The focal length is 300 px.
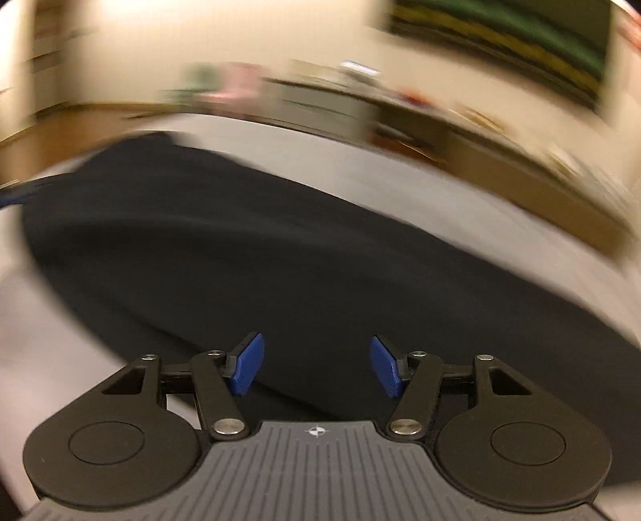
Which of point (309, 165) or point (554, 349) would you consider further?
point (309, 165)

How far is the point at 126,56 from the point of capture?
7.465ft

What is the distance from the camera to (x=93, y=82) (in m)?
2.763

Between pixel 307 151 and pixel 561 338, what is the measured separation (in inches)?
19.44

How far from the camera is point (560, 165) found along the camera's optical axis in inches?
46.85

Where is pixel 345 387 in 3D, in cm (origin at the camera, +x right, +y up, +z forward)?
(1.8, -7.8, 18.8)

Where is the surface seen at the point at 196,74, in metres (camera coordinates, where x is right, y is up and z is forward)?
(-1.055, 1.689, 2.038)

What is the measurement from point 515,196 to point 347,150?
1175mm

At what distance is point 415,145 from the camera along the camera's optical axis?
1522 millimetres

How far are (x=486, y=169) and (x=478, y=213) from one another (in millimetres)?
1102

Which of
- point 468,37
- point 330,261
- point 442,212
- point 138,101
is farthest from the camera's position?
point 138,101

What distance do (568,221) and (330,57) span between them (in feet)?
5.646

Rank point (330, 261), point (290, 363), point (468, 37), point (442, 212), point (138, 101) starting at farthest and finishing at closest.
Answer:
point (138, 101) → point (468, 37) → point (442, 212) → point (330, 261) → point (290, 363)

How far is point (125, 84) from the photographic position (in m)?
2.525

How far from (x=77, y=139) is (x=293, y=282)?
2885 mm

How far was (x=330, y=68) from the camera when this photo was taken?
165.6 centimetres

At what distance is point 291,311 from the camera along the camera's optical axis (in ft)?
0.737

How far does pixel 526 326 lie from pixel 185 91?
101.40 inches

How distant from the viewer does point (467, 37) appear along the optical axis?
1.090 metres

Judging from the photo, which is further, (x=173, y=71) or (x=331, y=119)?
(x=173, y=71)

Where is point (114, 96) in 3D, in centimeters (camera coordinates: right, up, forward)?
(-261.3, 222.8, 271.0)

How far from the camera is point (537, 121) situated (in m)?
1.221

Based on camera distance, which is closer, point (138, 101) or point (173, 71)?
point (173, 71)
